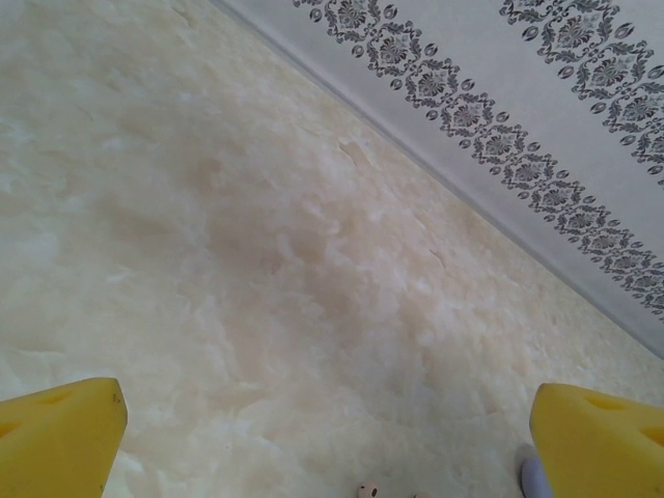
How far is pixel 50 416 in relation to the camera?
7.0 centimetres

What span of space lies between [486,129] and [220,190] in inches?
13.43

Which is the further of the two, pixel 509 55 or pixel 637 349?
pixel 637 349

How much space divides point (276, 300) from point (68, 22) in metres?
0.280

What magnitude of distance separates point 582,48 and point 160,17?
0.414 m

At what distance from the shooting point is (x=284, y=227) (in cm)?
36.9

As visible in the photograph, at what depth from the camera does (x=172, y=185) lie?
12.72 inches

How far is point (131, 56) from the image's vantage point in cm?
34.5

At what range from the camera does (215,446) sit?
0.883 feet

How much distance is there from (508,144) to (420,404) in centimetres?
33.7

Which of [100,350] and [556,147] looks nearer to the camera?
[100,350]

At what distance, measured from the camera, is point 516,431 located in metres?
0.439

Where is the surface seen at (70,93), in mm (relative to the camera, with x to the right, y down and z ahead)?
(-192, -119, 304)

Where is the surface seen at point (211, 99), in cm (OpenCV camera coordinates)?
(-10.6, -14.2, 37.6)

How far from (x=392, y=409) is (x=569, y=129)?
0.380 metres

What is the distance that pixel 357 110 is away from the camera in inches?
19.62

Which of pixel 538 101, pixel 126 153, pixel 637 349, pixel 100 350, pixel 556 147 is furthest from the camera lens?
pixel 637 349

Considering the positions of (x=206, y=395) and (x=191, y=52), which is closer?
(x=206, y=395)

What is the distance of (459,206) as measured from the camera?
53.9 cm

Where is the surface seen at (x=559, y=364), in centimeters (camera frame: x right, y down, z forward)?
(31.0, 14.8, 53.4)

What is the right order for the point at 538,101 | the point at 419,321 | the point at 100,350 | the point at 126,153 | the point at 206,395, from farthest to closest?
the point at 538,101
the point at 419,321
the point at 126,153
the point at 206,395
the point at 100,350

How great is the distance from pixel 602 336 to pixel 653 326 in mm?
167

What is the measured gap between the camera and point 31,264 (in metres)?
0.250
